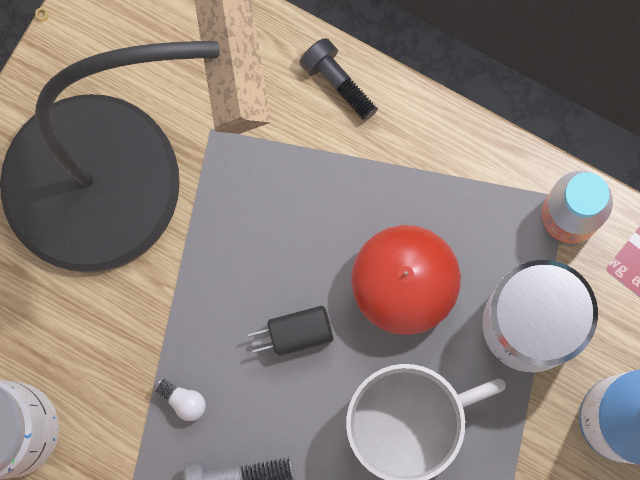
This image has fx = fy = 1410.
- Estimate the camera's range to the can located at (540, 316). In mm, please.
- 970 mm
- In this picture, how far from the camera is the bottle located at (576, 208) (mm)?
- 978 mm
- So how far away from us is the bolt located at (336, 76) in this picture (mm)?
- 1091 mm
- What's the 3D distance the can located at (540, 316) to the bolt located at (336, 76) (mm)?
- 258 mm
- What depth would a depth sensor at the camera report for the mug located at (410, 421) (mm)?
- 1070 mm
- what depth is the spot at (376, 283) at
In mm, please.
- 1019 mm
